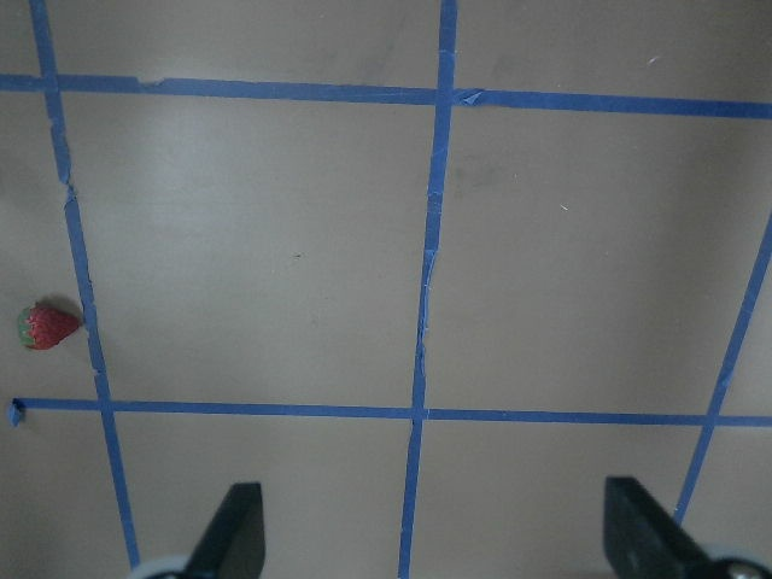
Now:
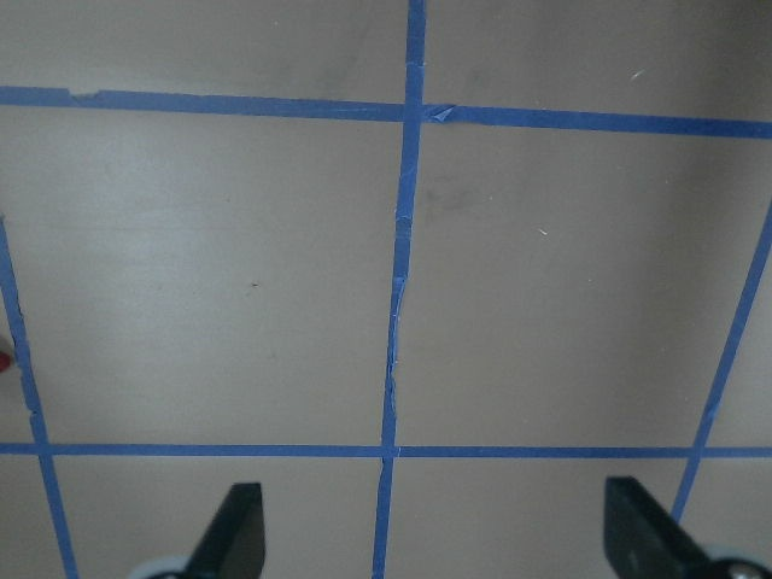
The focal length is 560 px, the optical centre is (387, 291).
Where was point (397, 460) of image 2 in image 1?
[426, 422]
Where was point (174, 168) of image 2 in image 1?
[228, 148]
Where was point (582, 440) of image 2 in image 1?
[600, 407]
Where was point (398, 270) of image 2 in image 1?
[429, 243]
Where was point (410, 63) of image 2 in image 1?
[443, 51]
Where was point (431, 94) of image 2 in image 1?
[461, 79]
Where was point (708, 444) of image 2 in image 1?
[722, 413]
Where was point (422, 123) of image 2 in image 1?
[453, 106]
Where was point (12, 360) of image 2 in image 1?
[81, 322]
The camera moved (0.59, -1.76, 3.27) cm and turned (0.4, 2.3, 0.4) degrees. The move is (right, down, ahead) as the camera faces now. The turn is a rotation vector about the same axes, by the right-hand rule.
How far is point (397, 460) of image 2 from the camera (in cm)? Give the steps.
In image 1: (426, 422)
Lens distortion: small
Without the rotation = (426, 422) rotated by (-0.4, -2.3, -0.4) degrees = (404, 426)
Parallax in y = 426 - 460 = -34 px
Pixels from centre = 426 - 291 = 135 px
Depth = (focal length * move down - pixels from centre * move ahead) / parallax = (560 * (-1.76) - 135 * 3.27) / (-34) = (-985.6 - 441.45) / (-34) = -1427.05 / (-34) = 42.0 cm
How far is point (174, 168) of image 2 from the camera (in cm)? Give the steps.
In image 1: (228, 148)
Lens distortion: small
Without the rotation = (228, 148) rotated by (-0.4, -2.3, -0.4) degrees = (203, 152)
Parallax in x = 203 - 174 = 29 px
Pixels from centre = 203 - 387 = -184 px
Depth = (focal length * move right - pixels from centre * move ahead) / parallax = (560 * 0.59 - (-184) * 3.27) / 29 = (330.4 - (-601.68)) / 29 = 932.08 / 29 = 32.1 cm
